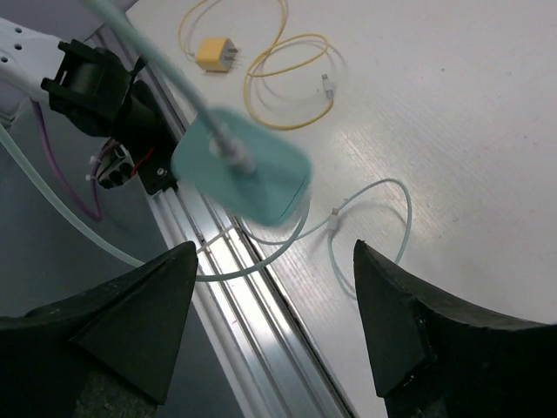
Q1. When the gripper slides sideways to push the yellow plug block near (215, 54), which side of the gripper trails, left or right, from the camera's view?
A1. Right.

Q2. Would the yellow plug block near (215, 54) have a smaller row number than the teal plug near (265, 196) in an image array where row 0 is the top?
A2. Yes.

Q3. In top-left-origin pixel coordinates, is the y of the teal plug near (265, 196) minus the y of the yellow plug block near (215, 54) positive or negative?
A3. Positive.

